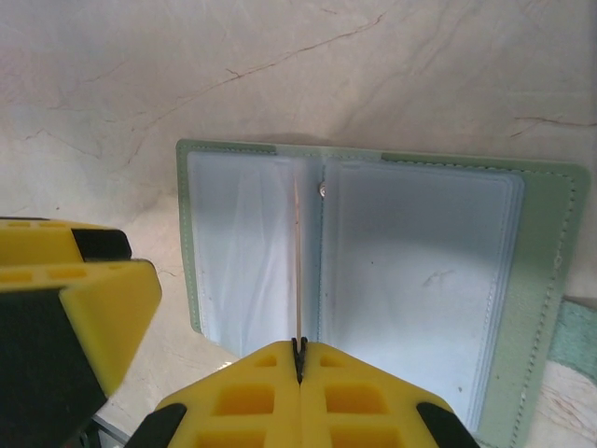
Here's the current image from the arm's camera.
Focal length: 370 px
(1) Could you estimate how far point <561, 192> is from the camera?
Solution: Approx. 105 millimetres.
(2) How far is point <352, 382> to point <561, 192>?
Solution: Approx. 84 millimetres.
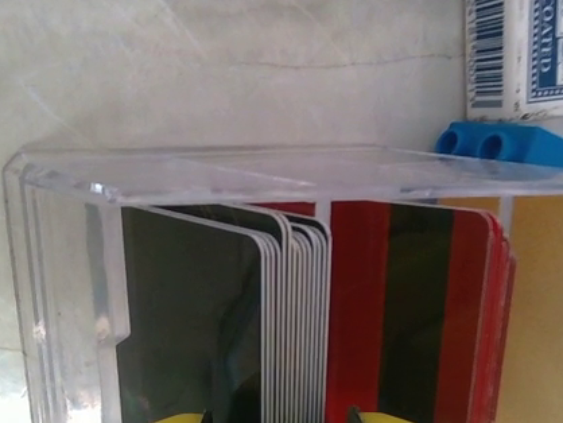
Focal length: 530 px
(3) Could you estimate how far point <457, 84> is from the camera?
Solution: Approx. 154 millimetres.
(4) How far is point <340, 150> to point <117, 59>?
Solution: Approx. 60 millimetres.
